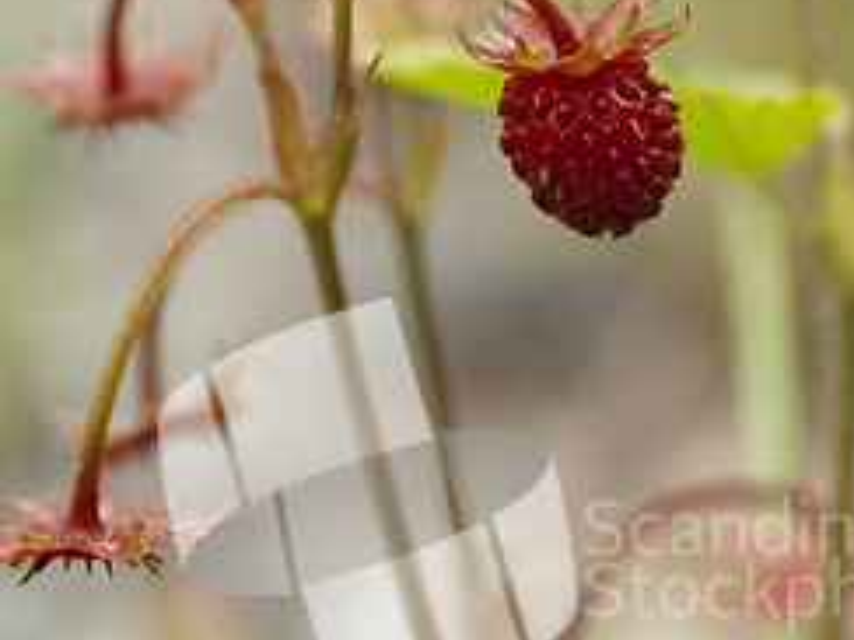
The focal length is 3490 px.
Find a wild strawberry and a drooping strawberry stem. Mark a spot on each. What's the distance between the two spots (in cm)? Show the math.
Wild strawberry: at (589, 110), depth ~ 19.1 cm
Drooping strawberry stem: at (134, 330), depth ~ 19.3 cm
Offset across the image ~ 2.8 cm
Depth offset = 19.3 - 19.1 = 0.2 cm
Distance = sqrt(offset across the image**2 + depth offset**2) = sqrt(2.8**2 + 0.2**2) = 2.8 cm
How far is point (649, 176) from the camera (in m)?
0.191
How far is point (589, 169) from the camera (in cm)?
19.0
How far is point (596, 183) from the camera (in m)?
0.191
